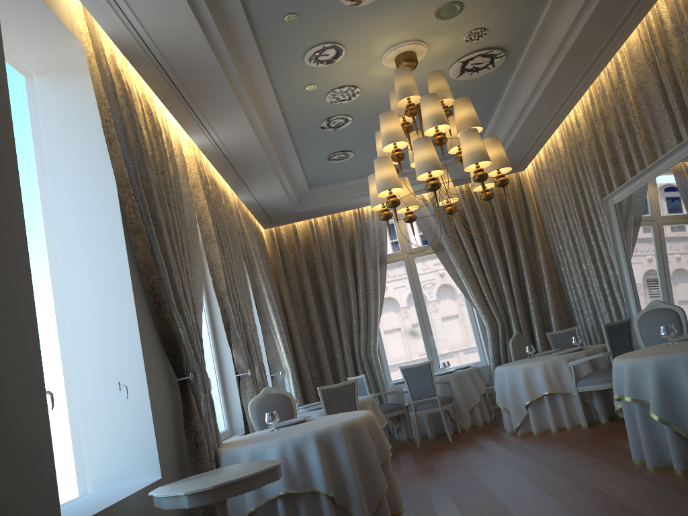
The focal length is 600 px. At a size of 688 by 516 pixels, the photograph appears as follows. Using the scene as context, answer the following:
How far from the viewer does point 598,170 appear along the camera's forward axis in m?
8.36

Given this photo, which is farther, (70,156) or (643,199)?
(643,199)

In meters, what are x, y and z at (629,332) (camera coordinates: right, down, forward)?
(3.23, 0.85, 6.73)

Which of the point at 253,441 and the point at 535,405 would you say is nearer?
the point at 253,441

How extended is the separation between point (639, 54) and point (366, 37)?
3231 millimetres

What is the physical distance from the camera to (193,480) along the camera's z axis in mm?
3718

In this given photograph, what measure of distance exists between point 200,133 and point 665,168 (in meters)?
4.95

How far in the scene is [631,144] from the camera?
7.15 meters

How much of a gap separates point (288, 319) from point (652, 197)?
630 centimetres

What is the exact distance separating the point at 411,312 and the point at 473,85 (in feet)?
35.2

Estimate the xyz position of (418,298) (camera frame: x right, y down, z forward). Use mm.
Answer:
(1392, 762, 11169)

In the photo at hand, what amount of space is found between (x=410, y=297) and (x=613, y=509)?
1382 centimetres

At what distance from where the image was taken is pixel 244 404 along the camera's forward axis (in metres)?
7.02

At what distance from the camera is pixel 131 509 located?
144 inches

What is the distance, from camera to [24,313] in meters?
2.97

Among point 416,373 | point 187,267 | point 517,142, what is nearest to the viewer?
point 187,267

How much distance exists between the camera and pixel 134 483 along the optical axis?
4.23 metres

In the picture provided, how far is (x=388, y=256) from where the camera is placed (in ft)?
37.2

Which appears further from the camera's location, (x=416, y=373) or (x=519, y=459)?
(x=416, y=373)

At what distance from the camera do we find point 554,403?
7102mm

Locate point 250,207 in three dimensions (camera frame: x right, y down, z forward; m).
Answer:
(-1.50, -0.81, 9.55)

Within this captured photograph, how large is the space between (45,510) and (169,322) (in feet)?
6.82

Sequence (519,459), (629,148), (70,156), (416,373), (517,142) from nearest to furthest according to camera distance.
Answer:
(70,156)
(519,459)
(629,148)
(416,373)
(517,142)
